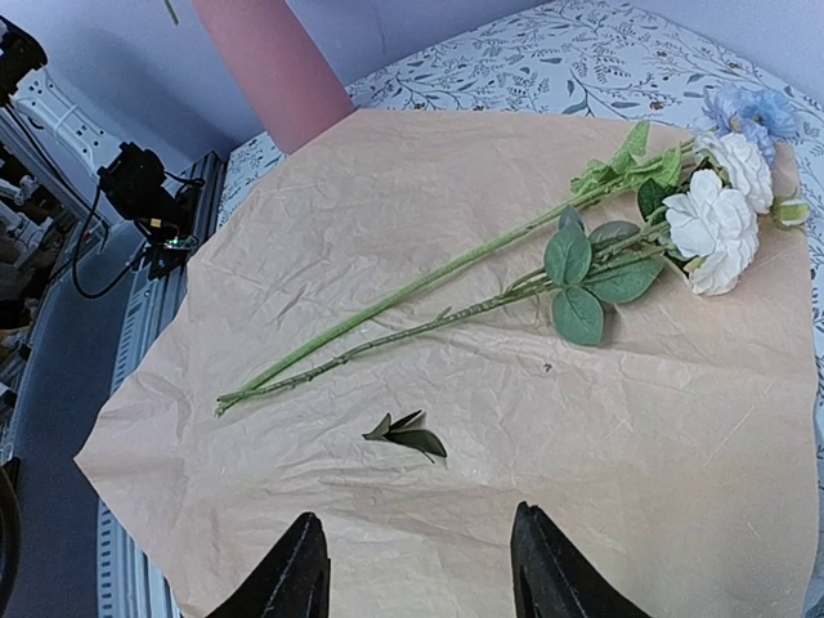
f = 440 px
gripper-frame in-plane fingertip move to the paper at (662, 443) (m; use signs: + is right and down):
[0.136, 0.070]
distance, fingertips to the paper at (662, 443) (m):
0.179
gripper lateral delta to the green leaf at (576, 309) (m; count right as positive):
0.102
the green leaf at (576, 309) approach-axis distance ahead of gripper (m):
0.177
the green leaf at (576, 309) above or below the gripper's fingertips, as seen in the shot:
above
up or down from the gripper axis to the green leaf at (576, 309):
down
